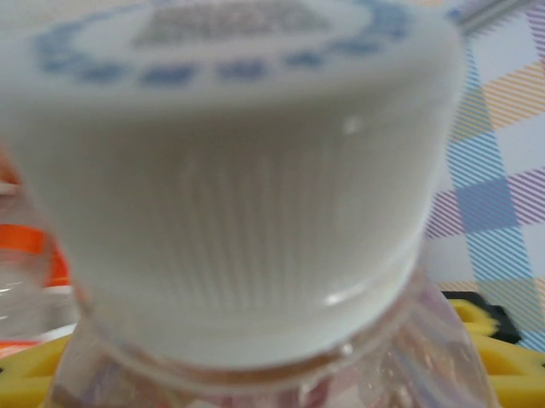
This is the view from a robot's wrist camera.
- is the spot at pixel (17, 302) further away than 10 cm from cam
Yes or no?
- Yes.
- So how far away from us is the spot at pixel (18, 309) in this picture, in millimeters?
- 202 mm.
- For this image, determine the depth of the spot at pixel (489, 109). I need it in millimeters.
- 604 mm.
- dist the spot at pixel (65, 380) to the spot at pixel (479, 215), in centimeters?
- 69.8 cm.
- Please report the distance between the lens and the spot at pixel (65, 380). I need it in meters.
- 0.061 m.
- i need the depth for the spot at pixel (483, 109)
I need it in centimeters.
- 61.1 cm.
